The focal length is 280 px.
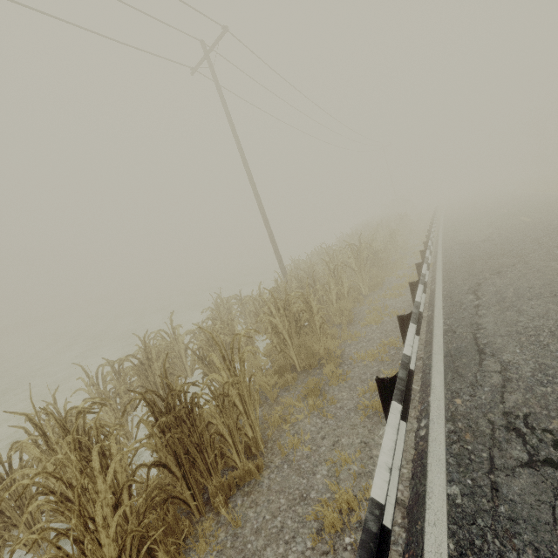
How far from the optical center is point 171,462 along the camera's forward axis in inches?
121

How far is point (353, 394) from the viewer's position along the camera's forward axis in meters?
4.62

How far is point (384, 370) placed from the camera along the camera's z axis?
16.5 ft

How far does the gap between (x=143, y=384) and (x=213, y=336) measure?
3463 millimetres

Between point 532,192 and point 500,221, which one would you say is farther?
point 532,192

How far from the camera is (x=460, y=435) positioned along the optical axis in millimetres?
3088

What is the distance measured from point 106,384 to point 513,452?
23.3ft

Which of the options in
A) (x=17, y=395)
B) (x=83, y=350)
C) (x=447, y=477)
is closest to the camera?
(x=447, y=477)

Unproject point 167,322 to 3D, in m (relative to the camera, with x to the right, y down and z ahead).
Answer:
(-7.51, 2.91, 18.84)

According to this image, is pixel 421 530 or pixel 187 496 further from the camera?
pixel 187 496

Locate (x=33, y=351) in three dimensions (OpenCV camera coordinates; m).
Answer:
(-20.92, 6.21, 23.78)

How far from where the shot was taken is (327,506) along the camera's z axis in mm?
2906

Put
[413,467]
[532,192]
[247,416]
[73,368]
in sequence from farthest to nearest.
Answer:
1. [532,192]
2. [73,368]
3. [247,416]
4. [413,467]

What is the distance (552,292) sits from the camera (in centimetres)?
551

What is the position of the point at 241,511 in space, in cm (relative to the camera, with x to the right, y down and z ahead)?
(-42, 263, 315)

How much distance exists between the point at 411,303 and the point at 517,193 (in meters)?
30.8

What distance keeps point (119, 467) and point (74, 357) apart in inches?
706

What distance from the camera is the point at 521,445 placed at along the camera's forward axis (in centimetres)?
275

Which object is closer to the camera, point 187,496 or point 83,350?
point 187,496
